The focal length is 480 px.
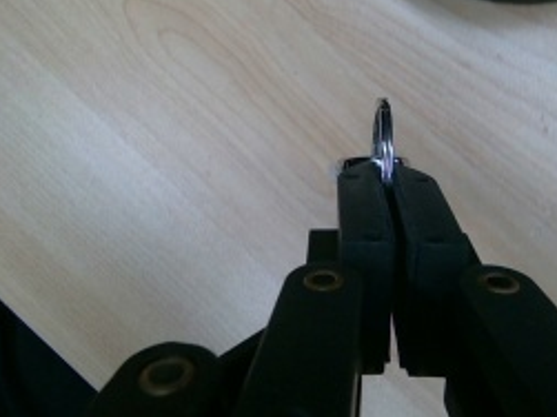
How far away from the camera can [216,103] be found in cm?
21.1

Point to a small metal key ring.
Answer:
(382,140)

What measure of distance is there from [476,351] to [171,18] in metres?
0.195

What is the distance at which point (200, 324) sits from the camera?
0.216m

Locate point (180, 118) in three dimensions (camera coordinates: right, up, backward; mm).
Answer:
(-41, 39, -214)

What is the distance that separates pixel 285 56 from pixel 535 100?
0.350 feet

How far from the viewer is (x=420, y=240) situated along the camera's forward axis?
0.077m

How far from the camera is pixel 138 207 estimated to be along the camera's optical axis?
0.219m

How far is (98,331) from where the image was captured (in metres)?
0.225

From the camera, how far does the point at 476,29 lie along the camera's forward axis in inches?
7.43

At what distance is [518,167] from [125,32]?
178 millimetres

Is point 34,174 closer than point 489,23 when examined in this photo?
No

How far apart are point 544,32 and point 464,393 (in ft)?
0.568

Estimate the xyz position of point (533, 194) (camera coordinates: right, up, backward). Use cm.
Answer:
(10.6, 0.6, -18.7)

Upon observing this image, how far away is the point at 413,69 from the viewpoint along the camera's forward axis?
0.638ft

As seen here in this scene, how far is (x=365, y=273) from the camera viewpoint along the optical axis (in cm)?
7.8

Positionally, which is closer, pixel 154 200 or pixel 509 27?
pixel 509 27
